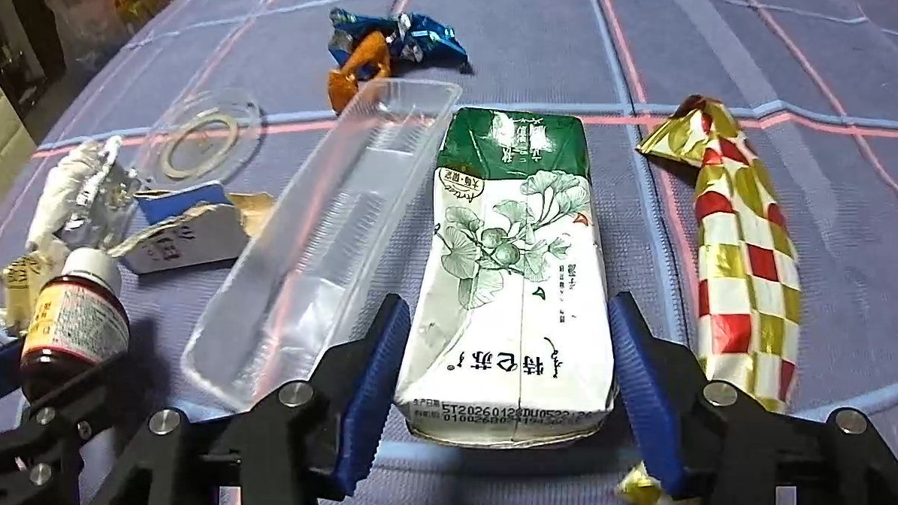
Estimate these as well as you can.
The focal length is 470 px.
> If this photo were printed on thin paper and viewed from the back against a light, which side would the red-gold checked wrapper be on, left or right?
left
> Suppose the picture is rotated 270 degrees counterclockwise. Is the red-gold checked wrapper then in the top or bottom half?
bottom
